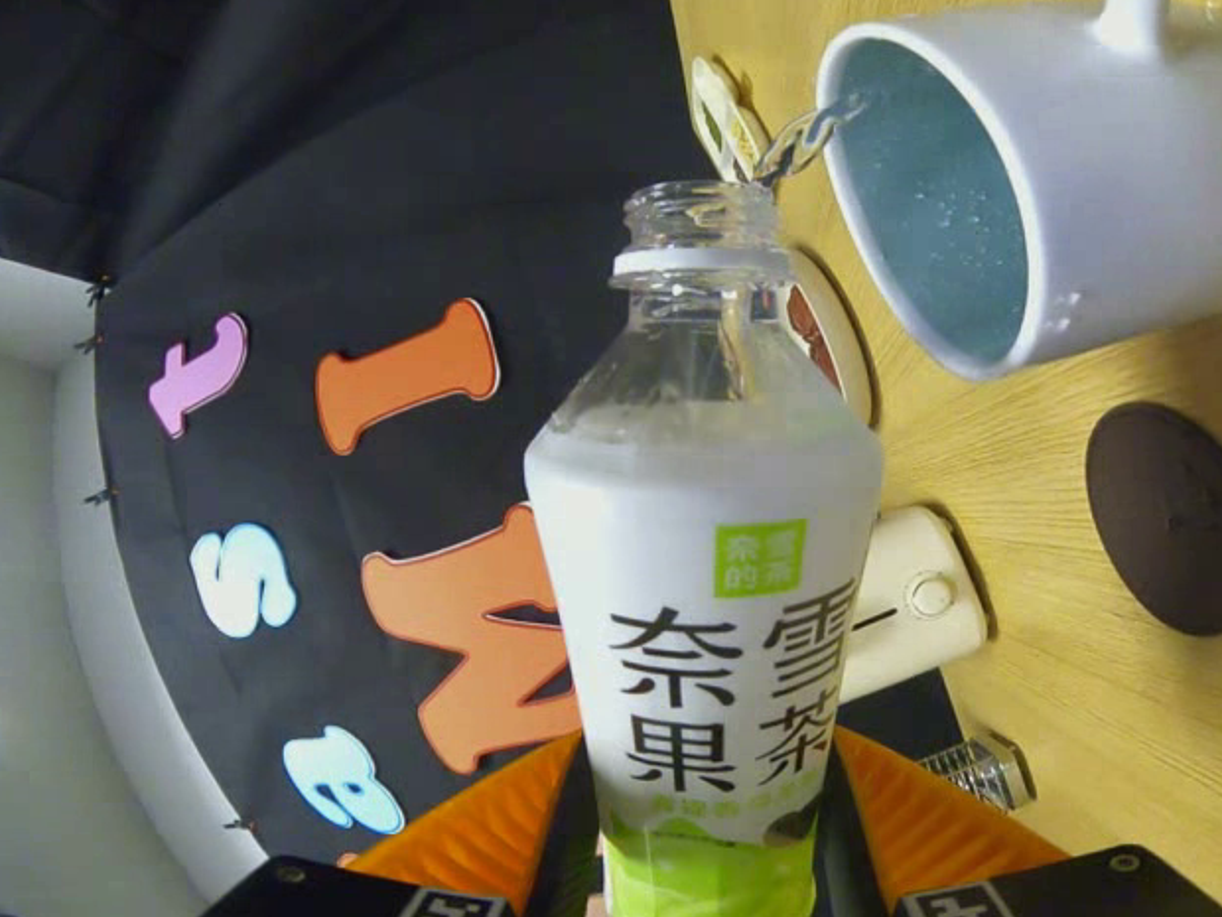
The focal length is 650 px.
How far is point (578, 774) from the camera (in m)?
0.119
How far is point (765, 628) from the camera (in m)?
0.090
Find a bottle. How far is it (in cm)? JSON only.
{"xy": [704, 462], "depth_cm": 8.2}
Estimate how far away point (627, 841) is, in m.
0.111
